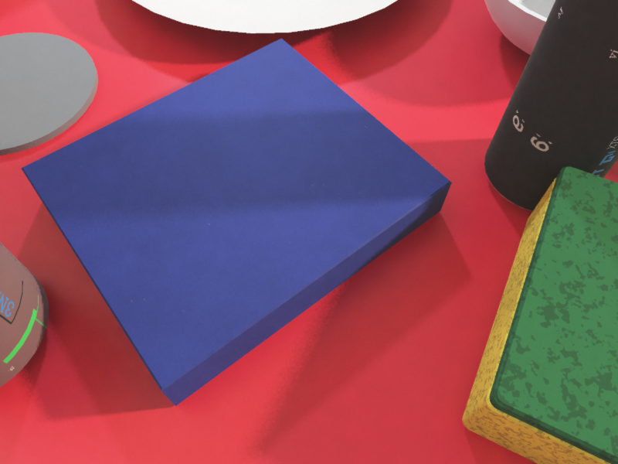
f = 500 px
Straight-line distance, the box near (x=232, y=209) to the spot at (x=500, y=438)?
0.137 m
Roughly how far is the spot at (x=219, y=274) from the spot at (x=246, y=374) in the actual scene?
0.042 m
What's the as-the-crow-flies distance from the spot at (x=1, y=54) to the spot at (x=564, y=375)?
0.337 m
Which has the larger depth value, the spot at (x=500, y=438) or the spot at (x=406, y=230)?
The spot at (x=406, y=230)
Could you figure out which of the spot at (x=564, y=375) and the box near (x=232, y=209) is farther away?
The box near (x=232, y=209)
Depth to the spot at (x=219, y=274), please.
0.201 m
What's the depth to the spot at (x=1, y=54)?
0.300 m
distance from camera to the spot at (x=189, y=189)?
0.223 m
